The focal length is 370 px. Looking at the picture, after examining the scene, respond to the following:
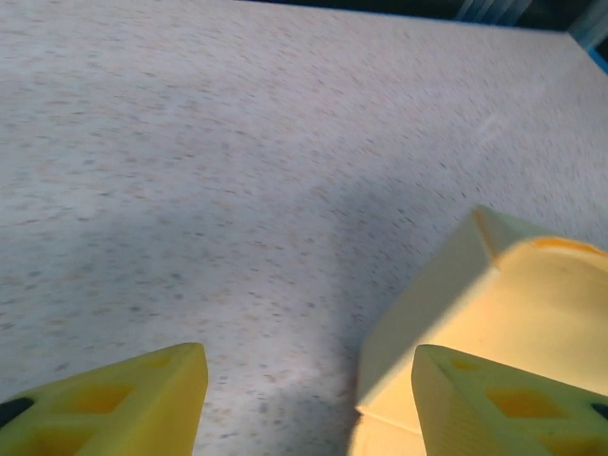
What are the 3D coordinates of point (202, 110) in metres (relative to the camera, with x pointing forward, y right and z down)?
(0.272, -0.075, -0.086)

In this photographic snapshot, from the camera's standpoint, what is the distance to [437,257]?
169mm

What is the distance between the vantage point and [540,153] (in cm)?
39.0

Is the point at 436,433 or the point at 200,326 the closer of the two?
the point at 436,433

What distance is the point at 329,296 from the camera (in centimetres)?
22.9

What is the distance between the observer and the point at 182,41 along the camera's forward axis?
30.3 cm

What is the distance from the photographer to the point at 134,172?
0.754 ft

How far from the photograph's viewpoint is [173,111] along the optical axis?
0.865 feet

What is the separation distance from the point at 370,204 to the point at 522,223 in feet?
0.461

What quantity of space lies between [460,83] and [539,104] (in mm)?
116

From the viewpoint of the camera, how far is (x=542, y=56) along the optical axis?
20.54 inches

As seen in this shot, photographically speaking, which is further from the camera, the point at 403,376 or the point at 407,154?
the point at 407,154

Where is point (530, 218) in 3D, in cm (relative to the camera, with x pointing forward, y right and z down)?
(33.0, 20.4, -0.9)

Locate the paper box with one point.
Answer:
(494,294)

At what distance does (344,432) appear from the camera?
193 millimetres

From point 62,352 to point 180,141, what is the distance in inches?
5.75

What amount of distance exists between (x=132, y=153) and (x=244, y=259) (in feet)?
0.330

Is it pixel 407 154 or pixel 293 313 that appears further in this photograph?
pixel 407 154
